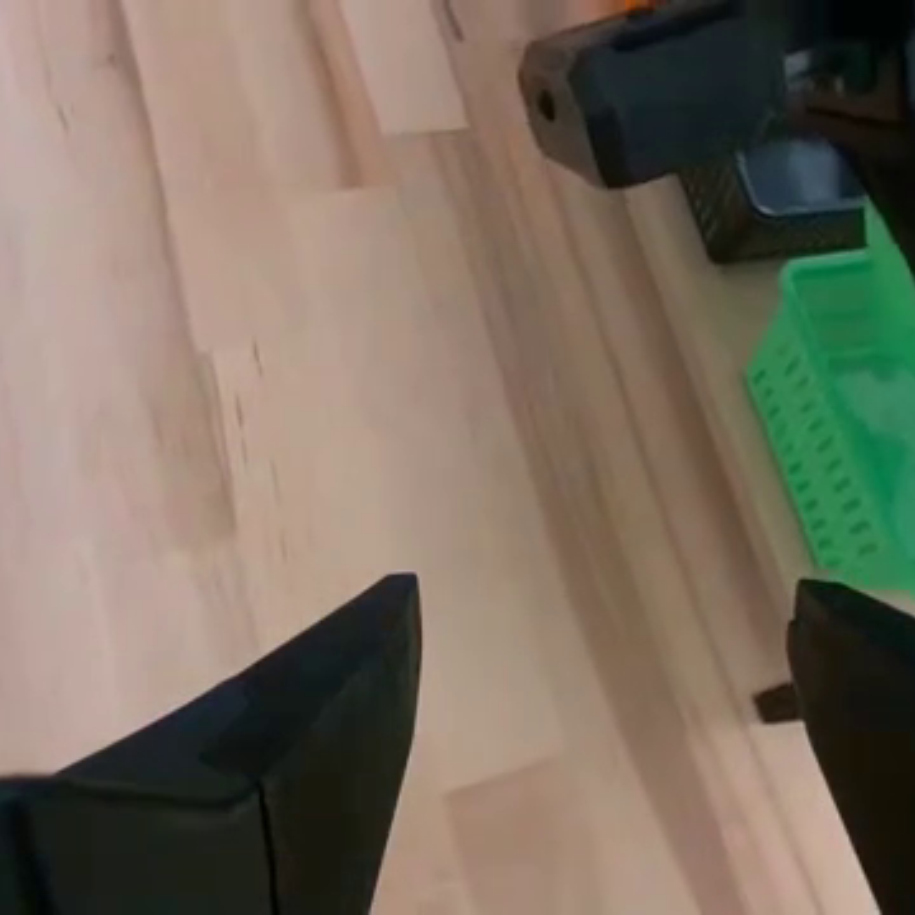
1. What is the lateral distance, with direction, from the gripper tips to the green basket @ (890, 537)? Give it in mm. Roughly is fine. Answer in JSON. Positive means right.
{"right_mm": 95}
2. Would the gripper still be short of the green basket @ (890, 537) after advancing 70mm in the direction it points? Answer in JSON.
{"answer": true}
